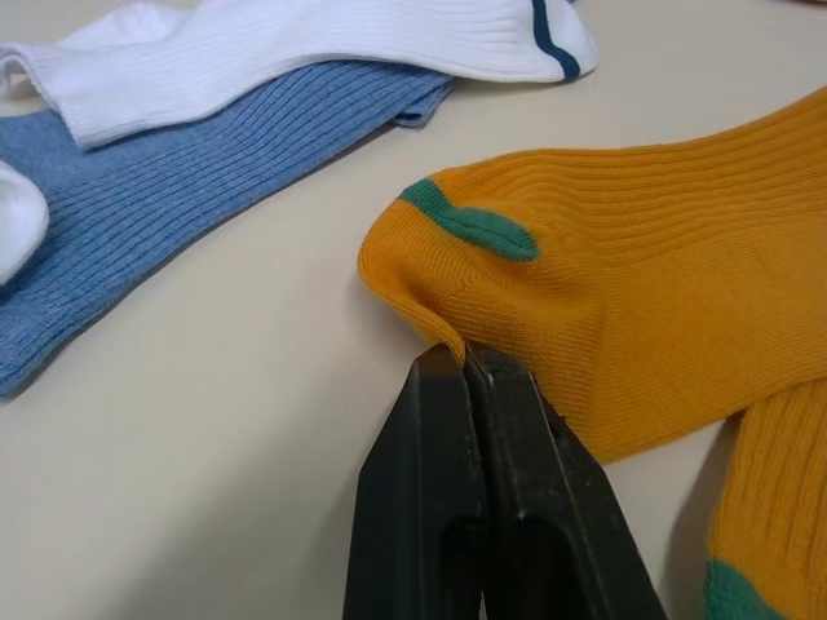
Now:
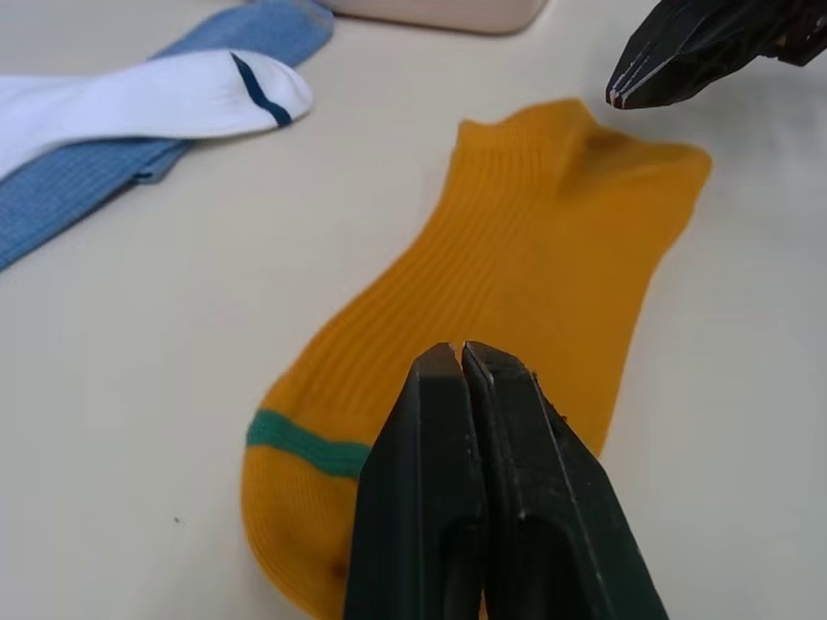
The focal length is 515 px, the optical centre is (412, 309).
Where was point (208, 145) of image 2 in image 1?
[481, 89]
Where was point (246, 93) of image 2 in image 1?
[531, 31]
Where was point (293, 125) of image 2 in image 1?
[579, 83]
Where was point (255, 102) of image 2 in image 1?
[539, 44]
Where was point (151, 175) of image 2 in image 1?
[417, 117]
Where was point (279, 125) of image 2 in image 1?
[565, 79]
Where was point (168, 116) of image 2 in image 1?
[443, 45]
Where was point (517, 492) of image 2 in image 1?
on the gripper
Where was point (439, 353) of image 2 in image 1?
on the gripper
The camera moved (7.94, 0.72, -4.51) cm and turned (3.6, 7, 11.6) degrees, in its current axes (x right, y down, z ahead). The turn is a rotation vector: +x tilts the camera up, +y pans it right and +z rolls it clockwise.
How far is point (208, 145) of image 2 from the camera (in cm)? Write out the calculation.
Match in image 1: (481, 89)
Lens distortion: small
Corrected for the turn = (481, 89) rotated by (-3.6, -7, -11.6) degrees = (376, 124)
Shift in x = 376 - 208 = 168 px
Pixels from centre = 376 - 412 = -36 px
Depth = (focal length × move right - pixels from centre × move ahead) / shift = (515 × 7.94 - (-36) × (-4.51)) / 168 = (4089.1 - 162.36) / 168 = 3926.74 / 168 = 23.4 cm
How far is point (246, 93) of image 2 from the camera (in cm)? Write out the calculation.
Match in image 1: (531, 31)
Lens distortion: small
Corrected for the turn = (531, 31) rotated by (-3.6, -7, -11.6) degrees = (412, 64)
Shift in x = 412 - 246 = 166 px
Pixels from centre = 412 - 412 = 0 px
Depth = (focal length × move right - pixels from centre × move ahead) / shift = (515 × 7.94 - 0 × (-4.51)) / 166 = (4089.1 - 0) / 166 = 4089.1 / 166 = 24.6 cm
